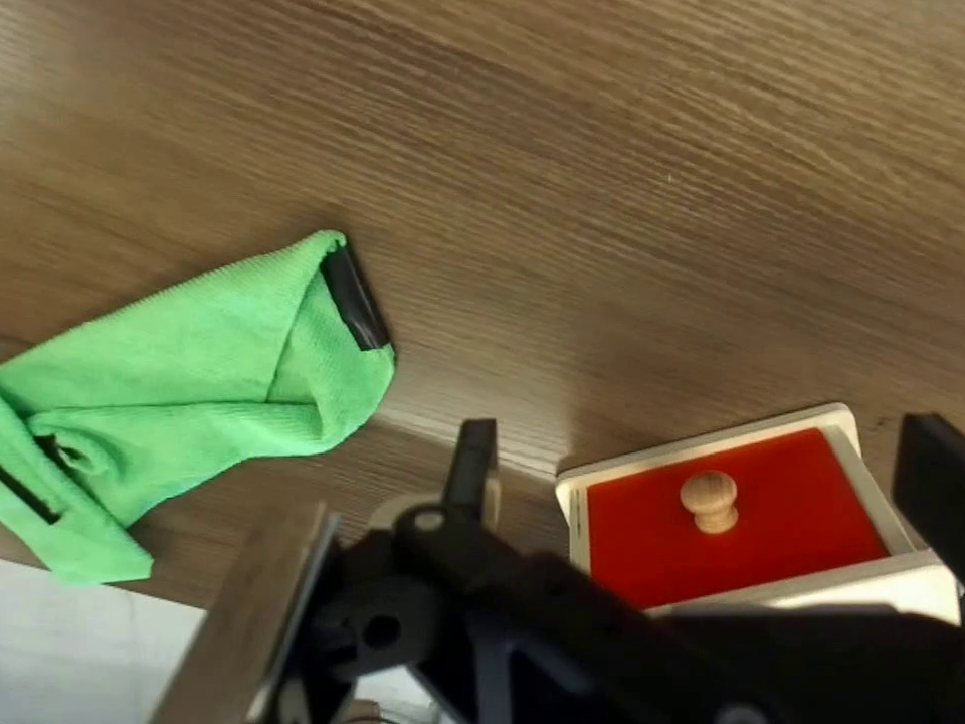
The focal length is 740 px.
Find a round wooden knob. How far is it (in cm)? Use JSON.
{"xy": [708, 494], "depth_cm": 30.1}
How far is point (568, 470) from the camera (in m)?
0.380
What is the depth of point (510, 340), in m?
0.347
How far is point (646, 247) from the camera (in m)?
0.324
